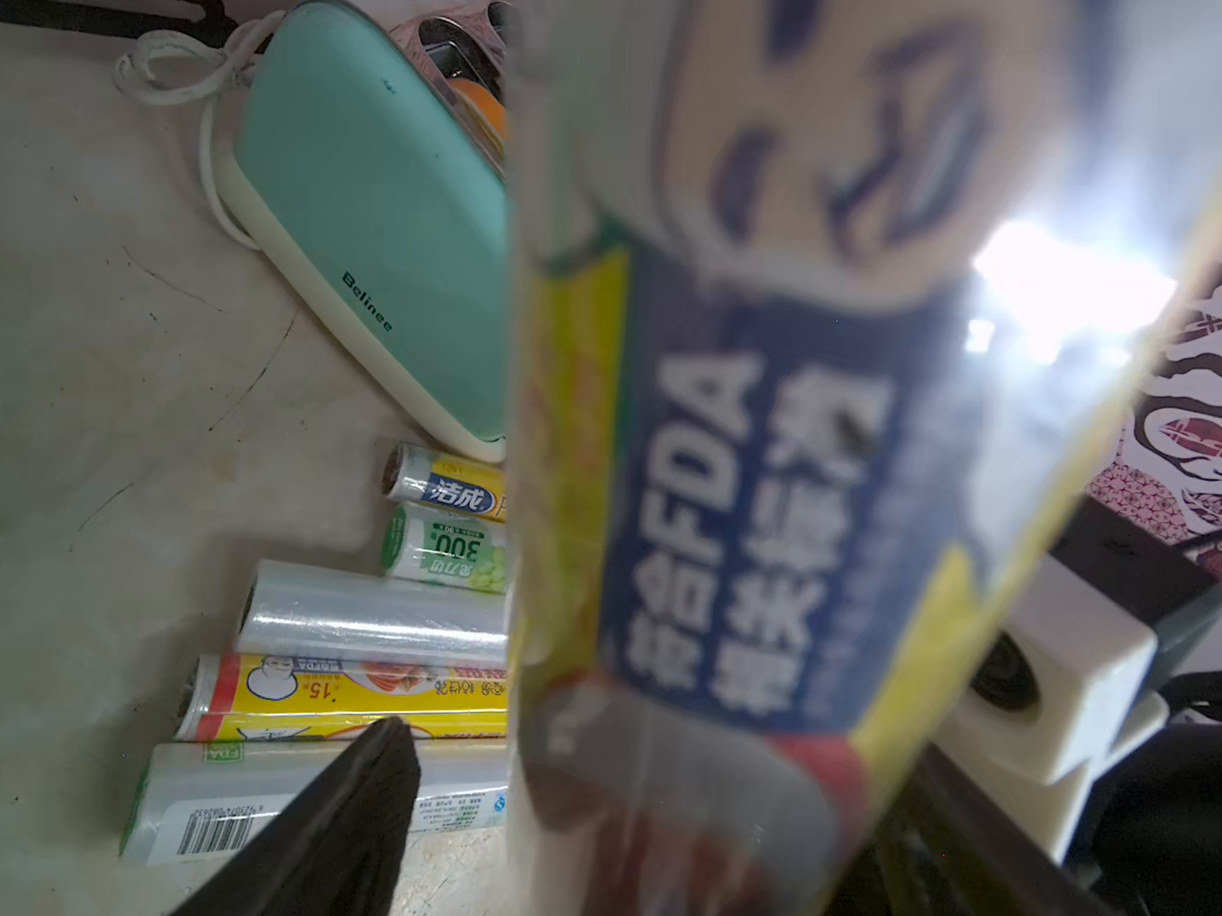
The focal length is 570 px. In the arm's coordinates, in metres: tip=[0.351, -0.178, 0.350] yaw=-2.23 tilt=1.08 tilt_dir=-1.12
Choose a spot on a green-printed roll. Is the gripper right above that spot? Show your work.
Green-printed roll: at (444, 549)
Where the gripper would land: (268, 726)
Offset right in the picture ≈ 0.077 m
Offset up in the picture ≈ 0.099 m
Picture right, in the arm's axes = (cos(yaw), sin(yaw)) = (cos(-2.23), sin(-2.23)) = (-0.612, -0.790)
Picture up, in the arm's axes = (-sin(yaw), cos(yaw)) = (0.790, -0.612)
Move = offset right × picture right + offset up × picture up = 0.077 × (-0.612, -0.790) + 0.099 × (0.790, -0.612) = (0.031, -0.121) m
Goal = tip + move = (0.351, -0.178) + (0.031, -0.121) = (0.382, -0.299) m
Distance to move = √(0.031² + (-0.121)²) = 0.125 m
Lined up (within 0.02 m)? 0.125 ≥ 0.02, so no
